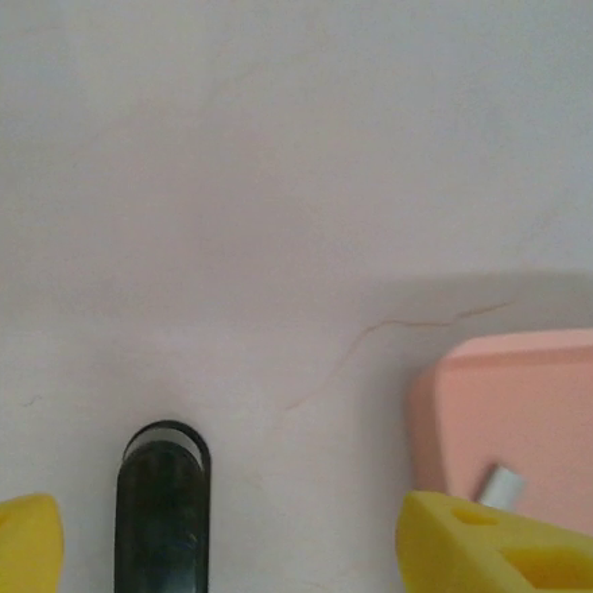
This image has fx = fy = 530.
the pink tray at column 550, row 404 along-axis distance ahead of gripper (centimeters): 13.1
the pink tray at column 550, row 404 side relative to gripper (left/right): right
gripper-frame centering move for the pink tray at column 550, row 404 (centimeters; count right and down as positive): (14.8, 6.5)
